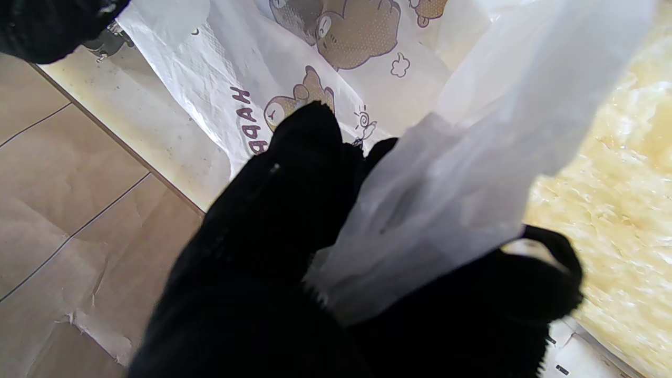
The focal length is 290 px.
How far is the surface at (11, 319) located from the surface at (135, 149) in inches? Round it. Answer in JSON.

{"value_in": 12}

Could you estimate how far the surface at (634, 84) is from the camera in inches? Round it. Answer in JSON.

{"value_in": 8}

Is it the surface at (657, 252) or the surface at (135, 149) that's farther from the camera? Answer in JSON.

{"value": "surface at (135, 149)"}

